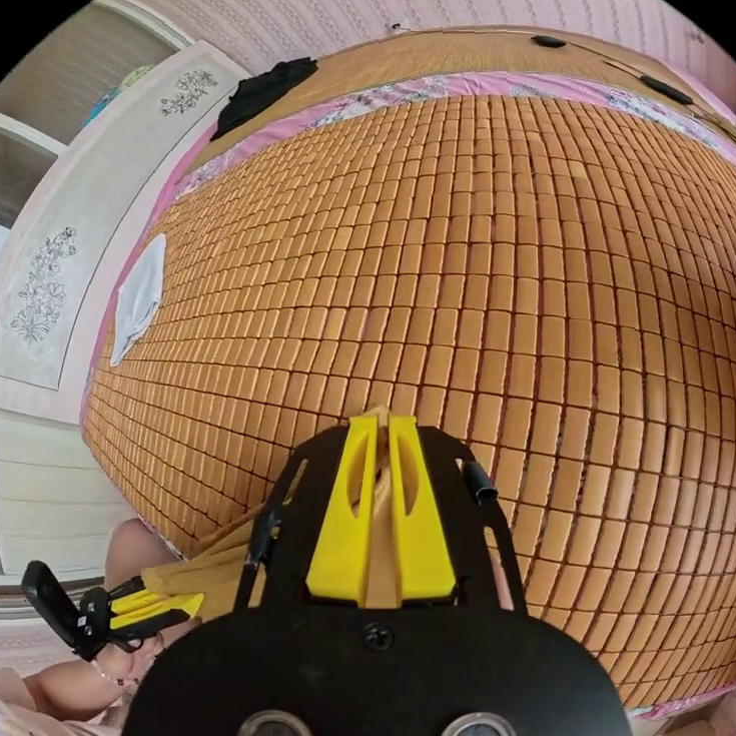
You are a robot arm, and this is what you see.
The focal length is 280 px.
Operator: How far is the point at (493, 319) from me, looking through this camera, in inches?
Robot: 8.7 in
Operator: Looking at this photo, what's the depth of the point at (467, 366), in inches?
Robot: 8.6 in
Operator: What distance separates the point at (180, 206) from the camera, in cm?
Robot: 67.1 cm
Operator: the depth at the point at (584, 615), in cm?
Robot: 11.5 cm
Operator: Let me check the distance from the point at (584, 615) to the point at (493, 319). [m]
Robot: 0.254 m
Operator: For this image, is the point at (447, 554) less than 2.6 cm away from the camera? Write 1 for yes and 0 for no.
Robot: 0
